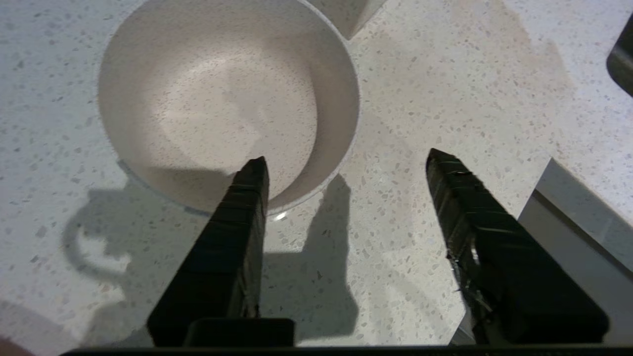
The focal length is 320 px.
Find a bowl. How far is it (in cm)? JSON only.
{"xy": [223, 98], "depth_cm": 19.8}
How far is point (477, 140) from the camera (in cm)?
23.9
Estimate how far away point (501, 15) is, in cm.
27.4
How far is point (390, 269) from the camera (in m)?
0.20
